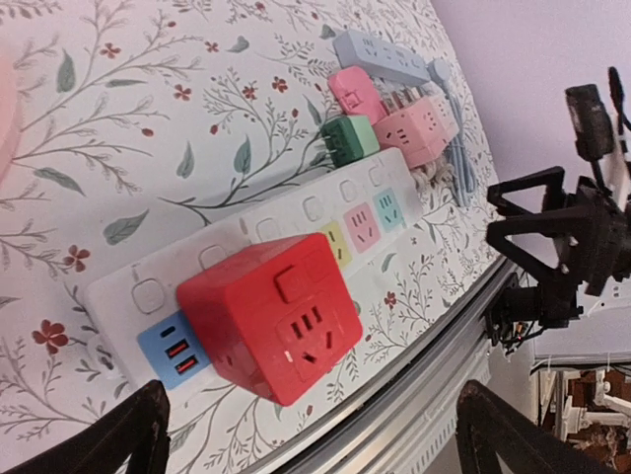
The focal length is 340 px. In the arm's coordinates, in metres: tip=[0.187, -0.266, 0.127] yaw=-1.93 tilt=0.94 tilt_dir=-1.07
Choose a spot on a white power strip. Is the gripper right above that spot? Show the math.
White power strip: pixel (362, 204)
Where the gripper would land: (194, 362)
Gap right in the picture ≈ 0.134 m
Gap up in the picture ≈ 0.113 m
Picture right, in the arm's axes = (cos(yaw), sin(yaw)) = (cos(-1.93), sin(-1.93)) = (-0.352, -0.936)
Picture up, in the arm's axes = (-sin(yaw), cos(yaw)) = (0.936, -0.352)
Move = gap right × picture right + gap up × picture up = 0.134 × (-0.352, -0.936) + 0.113 × (0.936, -0.352) = (0.059, -0.165) m
Target = tip + move = (0.187, -0.266) + (0.059, -0.165) = (0.246, -0.431) m
Length of the move = √(0.059² + (-0.165)²) = 0.175 m
Lined up (within 0.02 m)? 0.175 ≥ 0.02, so no
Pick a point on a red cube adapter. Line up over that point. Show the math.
Red cube adapter: pixel (272, 316)
Where the gripper would land: (194, 362)
Gap right in the picture ≈ 0.009 m
Gap up in the picture ≈ 0.028 m
Picture right, in the arm's axes = (cos(yaw), sin(yaw)) = (cos(-1.93), sin(-1.93)) = (-0.352, -0.936)
Picture up, in the arm's axes = (-sin(yaw), cos(yaw)) = (0.936, -0.352)
Move = gap right × picture right + gap up × picture up = 0.009 × (-0.352, -0.936) + 0.028 × (0.936, -0.352) = (0.023, -0.018) m
Target = tip + move = (0.187, -0.266) + (0.023, -0.018) = (0.210, -0.284) m
Length of the move = √(0.023² + (-0.018)²) = 0.029 m
Lined up before moving (within 0.02 m)? 0.029 ≥ 0.02, so no
